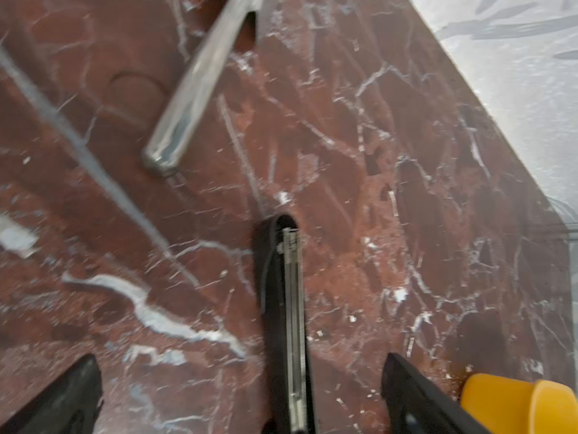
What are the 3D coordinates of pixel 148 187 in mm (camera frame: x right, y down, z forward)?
(-90, -18, 173)

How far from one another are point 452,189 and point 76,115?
0.448 metres

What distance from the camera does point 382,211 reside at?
1.082ft

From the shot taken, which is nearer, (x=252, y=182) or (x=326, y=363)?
(x=252, y=182)

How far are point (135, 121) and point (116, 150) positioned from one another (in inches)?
0.91

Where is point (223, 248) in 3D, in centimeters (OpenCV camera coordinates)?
(-4.8, 2.1, 20.3)

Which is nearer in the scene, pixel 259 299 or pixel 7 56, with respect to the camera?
pixel 7 56

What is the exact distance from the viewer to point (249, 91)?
23.2 cm

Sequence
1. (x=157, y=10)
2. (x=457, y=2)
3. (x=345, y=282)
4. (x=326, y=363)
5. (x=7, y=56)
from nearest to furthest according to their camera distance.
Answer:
(x=7, y=56)
(x=157, y=10)
(x=326, y=363)
(x=345, y=282)
(x=457, y=2)

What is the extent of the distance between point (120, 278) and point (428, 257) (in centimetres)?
34.0

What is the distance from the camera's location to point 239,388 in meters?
0.200

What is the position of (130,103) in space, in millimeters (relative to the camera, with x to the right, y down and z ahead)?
(-102, -68, 169)

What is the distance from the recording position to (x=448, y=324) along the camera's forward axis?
0.386 m

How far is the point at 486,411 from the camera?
35.1 cm

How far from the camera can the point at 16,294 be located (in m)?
0.125

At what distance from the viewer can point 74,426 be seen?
7.5 cm

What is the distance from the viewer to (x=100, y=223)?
153 mm

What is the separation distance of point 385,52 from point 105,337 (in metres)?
0.403

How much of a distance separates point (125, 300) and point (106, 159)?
0.262 ft

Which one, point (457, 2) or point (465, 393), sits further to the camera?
point (457, 2)

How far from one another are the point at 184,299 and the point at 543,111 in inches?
26.90

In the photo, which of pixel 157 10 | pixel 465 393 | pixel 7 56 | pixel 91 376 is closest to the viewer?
pixel 91 376

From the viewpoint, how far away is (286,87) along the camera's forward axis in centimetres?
25.9
